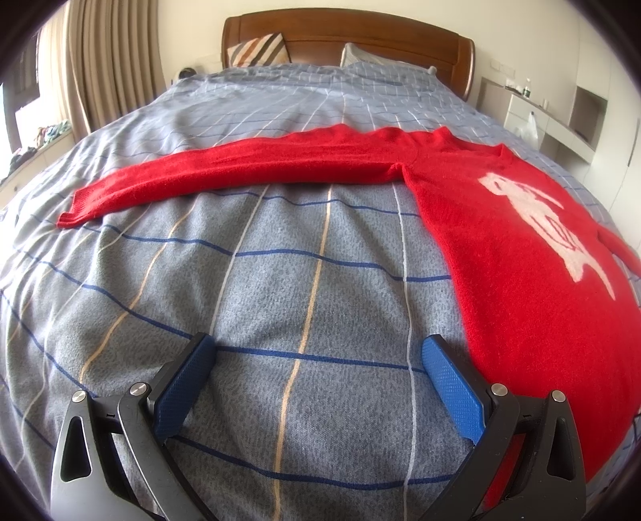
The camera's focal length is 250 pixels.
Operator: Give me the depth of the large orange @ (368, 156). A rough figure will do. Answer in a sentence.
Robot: I can't see the large orange here.
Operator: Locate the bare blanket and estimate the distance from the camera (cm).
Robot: (281, 281), 11 cm
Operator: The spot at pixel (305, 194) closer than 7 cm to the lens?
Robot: no
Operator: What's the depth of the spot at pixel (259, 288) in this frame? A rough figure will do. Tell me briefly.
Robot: Looks like 11 cm.
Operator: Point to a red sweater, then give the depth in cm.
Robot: (500, 241), 13 cm
